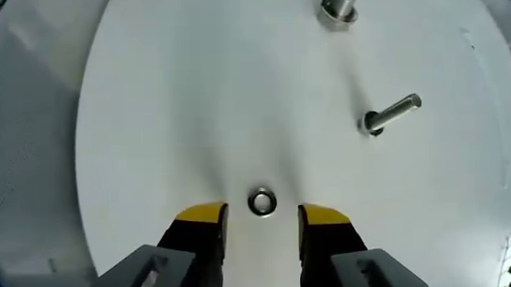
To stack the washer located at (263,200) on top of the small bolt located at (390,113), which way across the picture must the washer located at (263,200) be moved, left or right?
right
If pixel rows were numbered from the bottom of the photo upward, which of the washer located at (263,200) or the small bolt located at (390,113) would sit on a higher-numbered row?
the small bolt
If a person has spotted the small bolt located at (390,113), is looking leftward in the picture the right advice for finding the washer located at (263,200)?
yes
